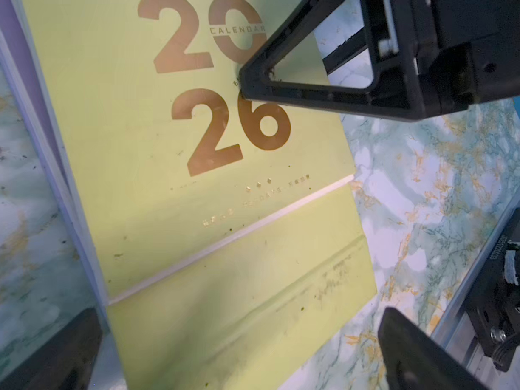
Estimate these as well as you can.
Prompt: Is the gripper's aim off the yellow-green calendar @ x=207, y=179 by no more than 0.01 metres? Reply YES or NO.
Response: NO

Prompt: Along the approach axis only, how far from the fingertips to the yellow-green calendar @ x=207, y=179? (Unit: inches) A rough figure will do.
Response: 2

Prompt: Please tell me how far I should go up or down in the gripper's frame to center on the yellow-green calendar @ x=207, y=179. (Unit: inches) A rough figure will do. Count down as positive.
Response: -1

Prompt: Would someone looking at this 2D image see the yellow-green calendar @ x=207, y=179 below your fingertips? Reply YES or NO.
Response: NO

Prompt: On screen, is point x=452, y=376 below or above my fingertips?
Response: below

